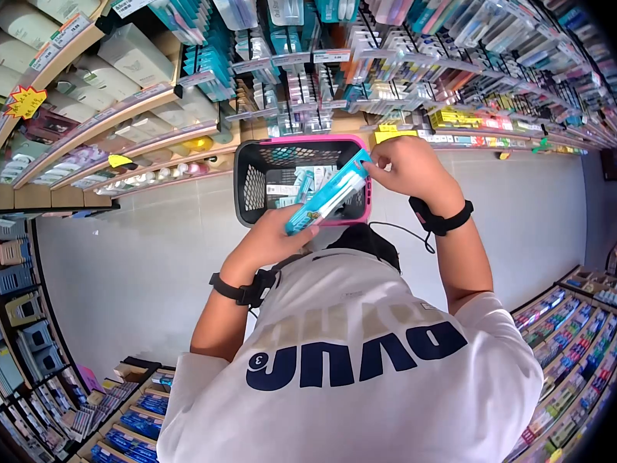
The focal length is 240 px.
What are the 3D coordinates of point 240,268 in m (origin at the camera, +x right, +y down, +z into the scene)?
(-0.104, 0.058, 0.351)

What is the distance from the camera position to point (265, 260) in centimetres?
36.1

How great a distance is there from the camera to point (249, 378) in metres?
0.206

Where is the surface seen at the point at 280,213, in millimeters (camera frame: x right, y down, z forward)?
(-43, -27, 363)

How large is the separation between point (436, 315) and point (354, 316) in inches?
4.25

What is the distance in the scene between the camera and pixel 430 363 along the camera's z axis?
0.186 meters

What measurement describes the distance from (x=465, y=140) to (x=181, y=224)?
2.054 meters

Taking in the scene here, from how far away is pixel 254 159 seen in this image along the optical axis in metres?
1.098

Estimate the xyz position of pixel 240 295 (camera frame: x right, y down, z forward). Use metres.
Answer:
(-0.106, 0.102, 0.354)

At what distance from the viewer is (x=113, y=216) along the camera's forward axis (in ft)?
4.918

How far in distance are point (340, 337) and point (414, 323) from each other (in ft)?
0.298

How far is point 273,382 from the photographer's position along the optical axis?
0.197 meters

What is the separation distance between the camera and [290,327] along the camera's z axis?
271 mm

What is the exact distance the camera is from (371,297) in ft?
1.015

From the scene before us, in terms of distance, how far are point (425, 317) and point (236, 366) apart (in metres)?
0.231

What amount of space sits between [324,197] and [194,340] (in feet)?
1.096

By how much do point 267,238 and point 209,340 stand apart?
20.0cm

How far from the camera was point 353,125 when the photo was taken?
116.8 centimetres
